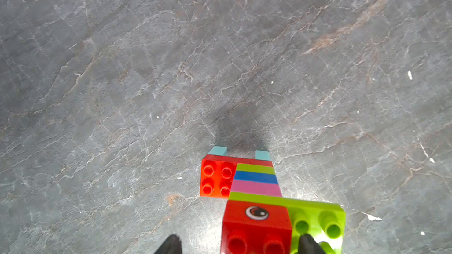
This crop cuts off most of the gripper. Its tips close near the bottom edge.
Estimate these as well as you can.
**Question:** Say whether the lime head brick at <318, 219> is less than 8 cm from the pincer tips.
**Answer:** Yes

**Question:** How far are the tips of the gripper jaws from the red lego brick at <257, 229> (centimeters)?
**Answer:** 1.5

